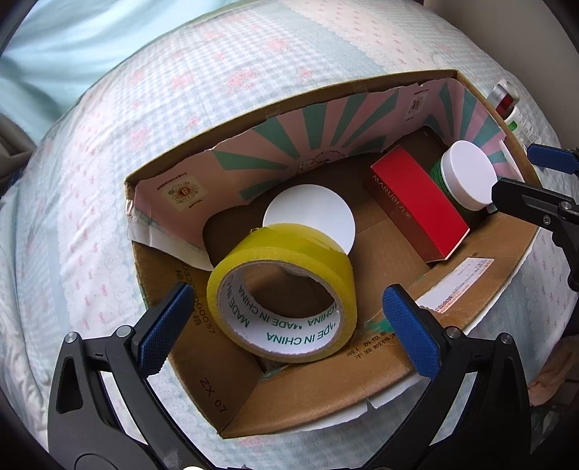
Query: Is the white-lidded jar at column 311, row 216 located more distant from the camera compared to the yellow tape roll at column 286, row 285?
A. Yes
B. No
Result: B
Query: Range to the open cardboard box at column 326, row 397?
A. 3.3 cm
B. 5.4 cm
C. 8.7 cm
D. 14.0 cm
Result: C
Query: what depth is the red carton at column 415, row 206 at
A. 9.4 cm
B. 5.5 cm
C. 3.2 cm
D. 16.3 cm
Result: D
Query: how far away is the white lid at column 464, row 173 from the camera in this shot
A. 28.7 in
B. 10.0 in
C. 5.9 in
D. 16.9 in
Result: C
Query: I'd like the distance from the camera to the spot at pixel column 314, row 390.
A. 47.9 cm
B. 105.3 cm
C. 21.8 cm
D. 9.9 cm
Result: D
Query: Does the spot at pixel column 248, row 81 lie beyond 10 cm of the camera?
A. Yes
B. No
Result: A
